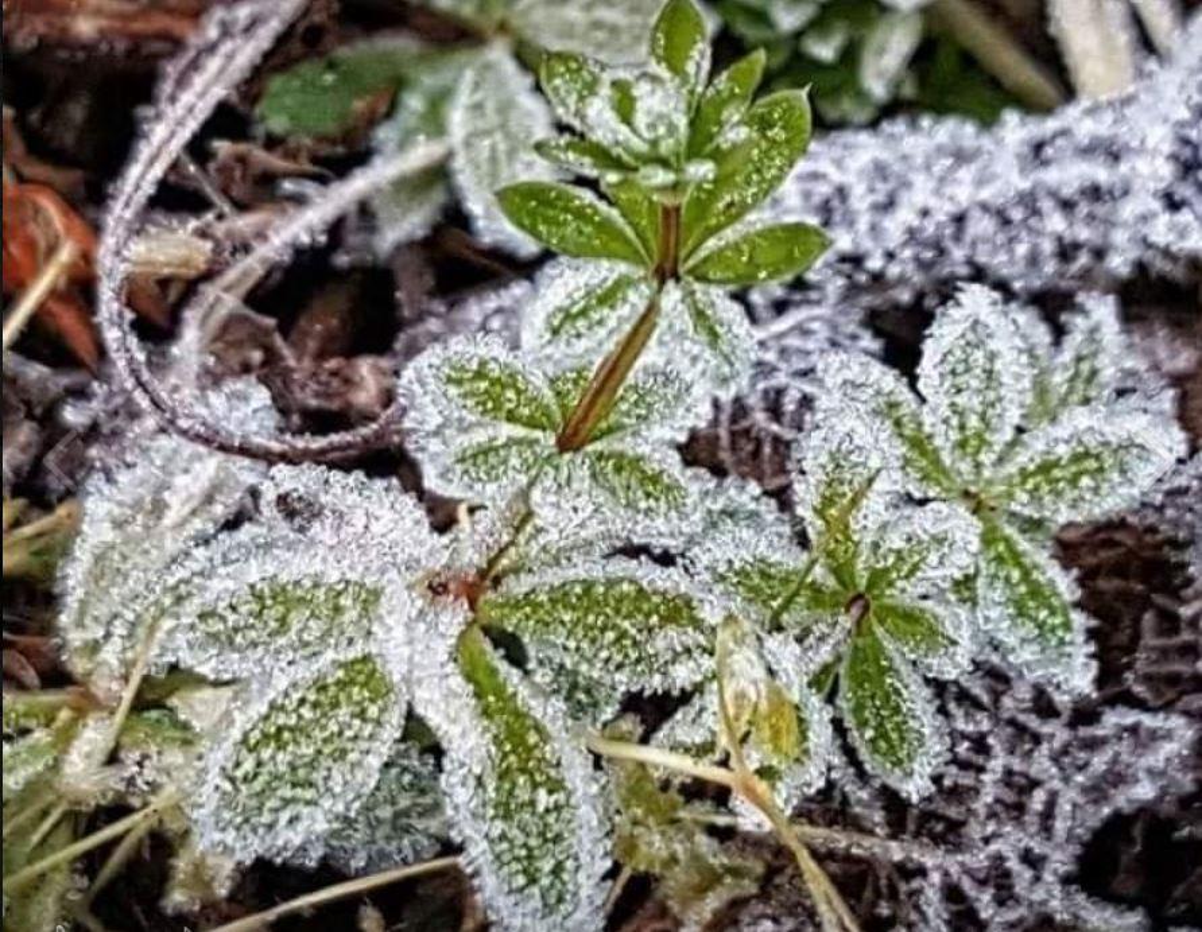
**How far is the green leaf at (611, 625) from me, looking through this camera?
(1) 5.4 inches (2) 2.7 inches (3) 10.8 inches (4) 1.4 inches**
1

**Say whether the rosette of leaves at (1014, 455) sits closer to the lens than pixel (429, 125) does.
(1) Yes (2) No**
1

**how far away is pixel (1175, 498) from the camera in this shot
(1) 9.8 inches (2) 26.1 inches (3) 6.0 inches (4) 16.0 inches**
3

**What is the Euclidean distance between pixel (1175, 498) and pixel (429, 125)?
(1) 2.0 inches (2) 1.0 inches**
1

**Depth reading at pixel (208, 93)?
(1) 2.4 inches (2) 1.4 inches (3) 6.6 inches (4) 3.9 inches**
3

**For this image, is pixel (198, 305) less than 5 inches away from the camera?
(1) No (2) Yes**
1

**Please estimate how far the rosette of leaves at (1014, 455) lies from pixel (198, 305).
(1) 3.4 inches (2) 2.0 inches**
2

